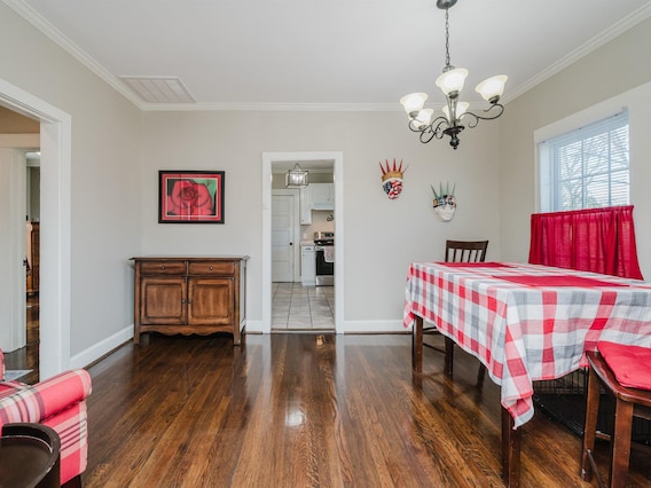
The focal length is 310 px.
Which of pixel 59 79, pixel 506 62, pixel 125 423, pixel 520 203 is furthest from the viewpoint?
pixel 520 203

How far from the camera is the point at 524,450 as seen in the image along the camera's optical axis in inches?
63.2

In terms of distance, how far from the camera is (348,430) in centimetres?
173

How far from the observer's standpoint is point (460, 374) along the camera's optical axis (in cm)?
249

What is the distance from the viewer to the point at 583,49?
2525 millimetres

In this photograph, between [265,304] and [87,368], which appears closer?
[87,368]

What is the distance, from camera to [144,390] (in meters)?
2.15

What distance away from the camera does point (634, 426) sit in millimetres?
1707

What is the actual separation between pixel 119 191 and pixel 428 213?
323 centimetres

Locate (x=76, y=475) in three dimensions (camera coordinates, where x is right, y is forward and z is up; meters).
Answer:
(-0.94, 1.15, -0.88)

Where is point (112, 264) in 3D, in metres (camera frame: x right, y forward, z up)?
(-2.03, 2.93, -0.19)

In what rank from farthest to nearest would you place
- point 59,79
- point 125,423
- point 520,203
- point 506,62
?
point 520,203 → point 506,62 → point 59,79 → point 125,423

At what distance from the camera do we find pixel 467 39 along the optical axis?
7.80 ft

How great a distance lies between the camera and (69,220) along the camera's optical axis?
7.72 ft

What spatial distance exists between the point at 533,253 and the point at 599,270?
63 centimetres

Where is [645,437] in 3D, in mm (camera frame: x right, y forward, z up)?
(1573, 1603, -951)

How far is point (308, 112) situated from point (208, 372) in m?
2.80

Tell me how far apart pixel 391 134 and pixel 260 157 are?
58.5 inches

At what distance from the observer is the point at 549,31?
2.33 metres

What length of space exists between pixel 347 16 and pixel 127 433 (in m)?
2.85

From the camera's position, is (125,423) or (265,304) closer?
(125,423)

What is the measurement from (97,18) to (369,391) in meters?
3.15

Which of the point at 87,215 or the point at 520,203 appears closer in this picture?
the point at 87,215
